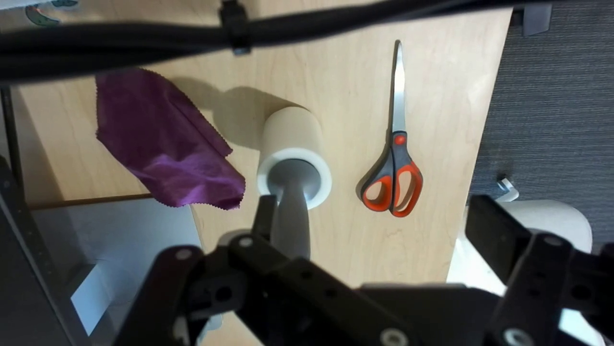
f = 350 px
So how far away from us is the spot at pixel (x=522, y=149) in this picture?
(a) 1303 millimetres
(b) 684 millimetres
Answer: a
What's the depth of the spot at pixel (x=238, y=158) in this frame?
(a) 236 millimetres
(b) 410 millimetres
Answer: b
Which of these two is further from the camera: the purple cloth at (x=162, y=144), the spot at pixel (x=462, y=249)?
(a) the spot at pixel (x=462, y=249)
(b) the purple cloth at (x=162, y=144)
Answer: a
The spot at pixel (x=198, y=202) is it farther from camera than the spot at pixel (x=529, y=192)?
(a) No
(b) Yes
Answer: a
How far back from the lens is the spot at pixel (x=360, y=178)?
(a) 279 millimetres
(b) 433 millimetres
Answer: b
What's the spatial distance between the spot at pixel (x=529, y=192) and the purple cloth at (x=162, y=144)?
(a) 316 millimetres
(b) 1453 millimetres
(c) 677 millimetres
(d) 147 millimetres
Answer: b
